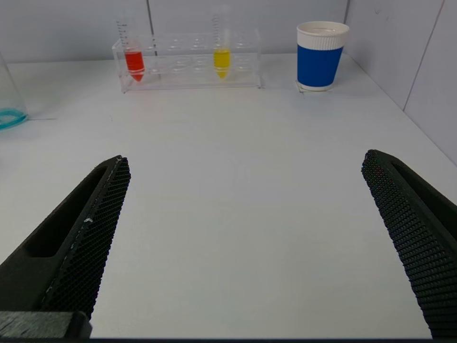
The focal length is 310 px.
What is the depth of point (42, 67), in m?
0.65
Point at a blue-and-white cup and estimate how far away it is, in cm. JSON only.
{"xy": [322, 35], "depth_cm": 44.3}
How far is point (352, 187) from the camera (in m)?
0.32
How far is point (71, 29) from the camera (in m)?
0.64
